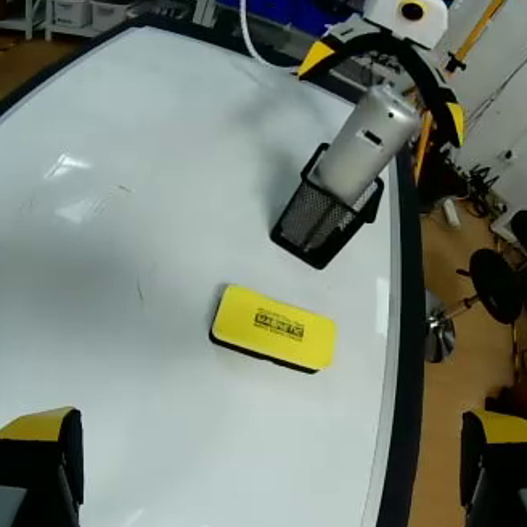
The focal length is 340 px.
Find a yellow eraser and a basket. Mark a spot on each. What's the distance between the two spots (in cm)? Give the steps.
Yellow eraser: at (254, 325), depth ≈ 28.7 cm
Basket: at (315, 225), depth ≈ 32.8 cm
Difference in the image plane ≈ 10.7 cm
Depth difference = 32.8 - 28.7 = 4.1 cm
Total distance = √(difference in the image plane² + depth difference²) = √(10.7² + 4.1²) = 11.5 cm
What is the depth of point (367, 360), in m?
0.34
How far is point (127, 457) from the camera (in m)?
0.22
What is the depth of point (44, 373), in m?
0.22
